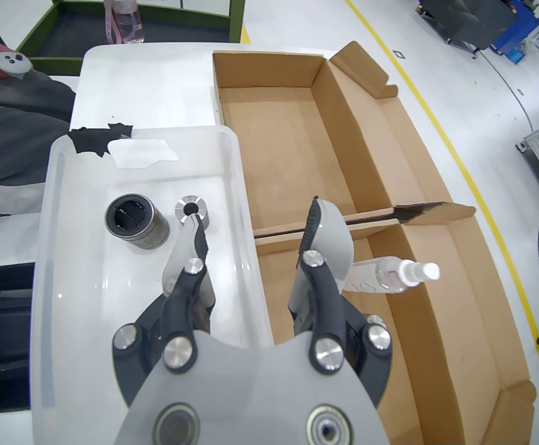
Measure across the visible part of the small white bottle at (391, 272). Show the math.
True span: about 3.9 cm
Edges: (391, 256), (391, 293)
Span in the image = 293 - 256 = 37 px
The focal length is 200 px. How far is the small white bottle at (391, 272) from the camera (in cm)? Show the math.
Distance = focal length * true span / span in the image = 200 * 3.9 / 37 = 21.1 cm
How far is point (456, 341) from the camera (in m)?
0.242
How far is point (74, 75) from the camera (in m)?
0.552
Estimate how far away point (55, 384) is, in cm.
16.1
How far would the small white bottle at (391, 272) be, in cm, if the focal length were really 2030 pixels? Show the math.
Distance = focal length * true span / span in the image = 2030 * 3.9 / 37 = 214.0 cm
